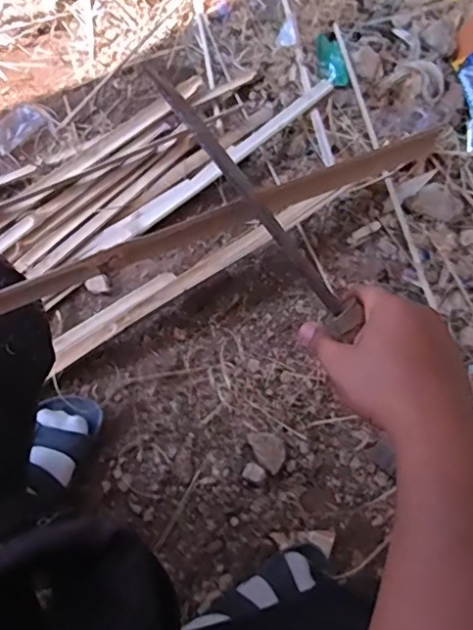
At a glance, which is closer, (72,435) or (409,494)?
(409,494)

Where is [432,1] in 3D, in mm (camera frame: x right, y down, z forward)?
(407, -654, 1174)

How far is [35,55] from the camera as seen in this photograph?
3.525ft

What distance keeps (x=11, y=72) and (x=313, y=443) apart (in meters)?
0.88

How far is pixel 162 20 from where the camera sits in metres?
1.11

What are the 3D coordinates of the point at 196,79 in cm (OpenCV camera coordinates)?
(-7.6, -44.2, 103.5)

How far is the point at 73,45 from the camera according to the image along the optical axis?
1088mm

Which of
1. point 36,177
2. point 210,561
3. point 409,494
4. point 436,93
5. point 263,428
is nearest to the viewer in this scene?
point 409,494

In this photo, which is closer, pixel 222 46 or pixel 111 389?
pixel 111 389

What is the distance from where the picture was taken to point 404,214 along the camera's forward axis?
98.1 centimetres

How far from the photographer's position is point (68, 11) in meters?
1.10

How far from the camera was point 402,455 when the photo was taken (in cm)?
35.0

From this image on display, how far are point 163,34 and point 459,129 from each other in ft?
1.97

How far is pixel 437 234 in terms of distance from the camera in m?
0.96

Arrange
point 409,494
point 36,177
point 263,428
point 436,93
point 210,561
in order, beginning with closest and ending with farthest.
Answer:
point 409,494
point 210,561
point 263,428
point 36,177
point 436,93

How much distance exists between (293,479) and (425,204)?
0.51 meters

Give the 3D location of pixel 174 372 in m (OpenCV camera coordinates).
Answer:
(-0.092, 0.084, 0.832)

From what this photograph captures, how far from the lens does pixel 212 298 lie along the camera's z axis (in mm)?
899

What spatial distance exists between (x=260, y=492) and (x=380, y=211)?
1.693 ft

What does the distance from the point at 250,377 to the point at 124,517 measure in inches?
10.51

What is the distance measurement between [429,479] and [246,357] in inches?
21.58

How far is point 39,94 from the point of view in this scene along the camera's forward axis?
103.2cm

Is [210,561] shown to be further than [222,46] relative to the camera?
No
